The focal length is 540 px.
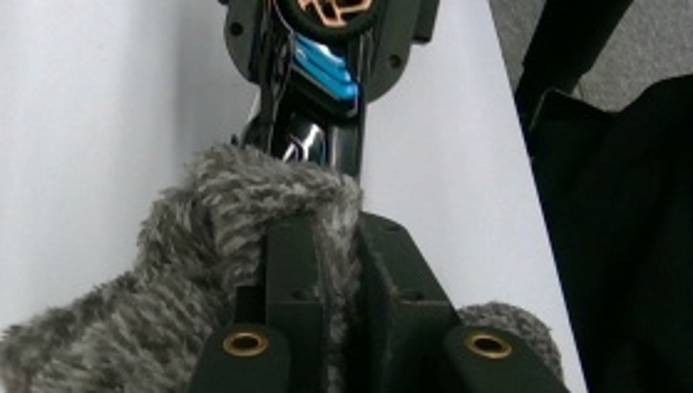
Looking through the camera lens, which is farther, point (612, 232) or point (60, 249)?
point (612, 232)

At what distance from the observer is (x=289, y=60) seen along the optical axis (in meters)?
0.12

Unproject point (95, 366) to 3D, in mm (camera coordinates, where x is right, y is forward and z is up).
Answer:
(-41, 83, -28)

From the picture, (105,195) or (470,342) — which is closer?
(470,342)

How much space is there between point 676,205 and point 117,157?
290 millimetres

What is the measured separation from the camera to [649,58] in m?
1.16

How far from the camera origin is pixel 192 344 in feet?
0.28

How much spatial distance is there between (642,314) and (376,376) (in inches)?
9.60

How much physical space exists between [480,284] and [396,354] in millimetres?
134

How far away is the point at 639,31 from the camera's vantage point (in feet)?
3.88

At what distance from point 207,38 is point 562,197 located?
22.0cm

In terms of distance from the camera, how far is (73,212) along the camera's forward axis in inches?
7.40

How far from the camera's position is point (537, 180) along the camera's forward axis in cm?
34.0

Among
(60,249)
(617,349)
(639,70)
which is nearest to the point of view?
(60,249)

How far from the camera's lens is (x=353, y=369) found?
8.6cm

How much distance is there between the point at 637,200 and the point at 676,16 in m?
1.09

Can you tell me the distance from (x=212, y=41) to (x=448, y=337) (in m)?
0.19

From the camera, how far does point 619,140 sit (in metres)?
0.36

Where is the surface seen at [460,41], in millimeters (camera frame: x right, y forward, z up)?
(49, 244, 67)

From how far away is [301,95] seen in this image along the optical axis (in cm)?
11.7

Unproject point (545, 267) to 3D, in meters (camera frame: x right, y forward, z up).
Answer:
(0.073, 0.208, -0.027)

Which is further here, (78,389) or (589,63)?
(589,63)

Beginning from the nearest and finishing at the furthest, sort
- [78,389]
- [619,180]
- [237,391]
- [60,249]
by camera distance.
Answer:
[237,391], [78,389], [60,249], [619,180]
